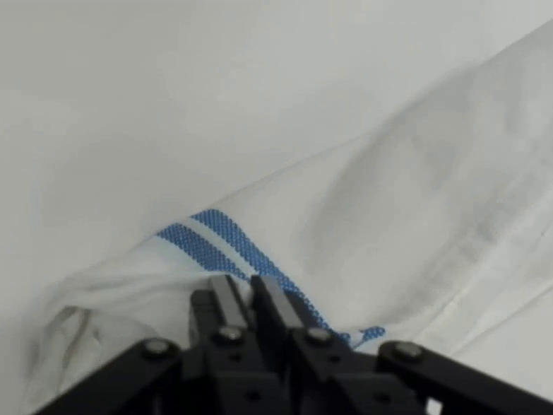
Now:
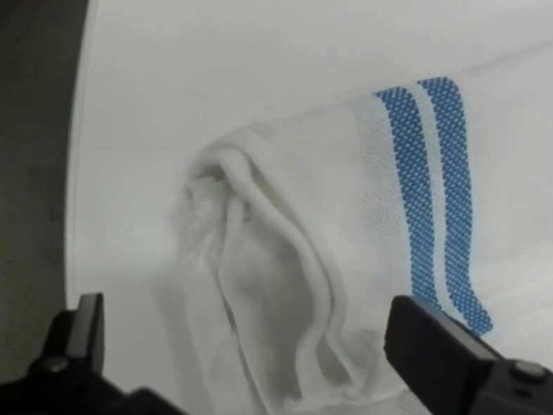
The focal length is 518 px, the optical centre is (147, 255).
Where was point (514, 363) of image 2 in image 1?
on the gripper
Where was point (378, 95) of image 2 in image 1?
[161, 235]
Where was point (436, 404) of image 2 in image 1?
on the gripper
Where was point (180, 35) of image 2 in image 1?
[2, 207]
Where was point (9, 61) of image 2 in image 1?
out of view
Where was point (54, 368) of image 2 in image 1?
on the gripper
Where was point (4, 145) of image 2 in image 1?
out of view
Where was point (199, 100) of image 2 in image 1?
[26, 255]
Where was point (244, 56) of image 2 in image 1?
[58, 215]
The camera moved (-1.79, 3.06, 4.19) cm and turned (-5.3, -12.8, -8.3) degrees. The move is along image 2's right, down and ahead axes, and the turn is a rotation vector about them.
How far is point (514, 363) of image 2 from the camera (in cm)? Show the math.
Same point in image 1: it moves with the camera, so can't triangulate
Depth ~ 11.7 cm
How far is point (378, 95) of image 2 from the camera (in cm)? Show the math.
Same point in image 1: (161, 235)
Lens distortion: small
Without the rotation = (161, 235) rotated by (5.3, 12.8, 8.3) degrees = (286, 196)
Shift in y = 196 - 95 = 101 px
Pixels from centre = 196 - 255 = -59 px
Depth = (focal length * move down - pixels from centre * move ahead) / shift = (518 * 3.06 - (-59) * 4.19) / 101 = (1585.08 - (-247.21)) / 101 = 1832.29 / 101 = 18.1 cm
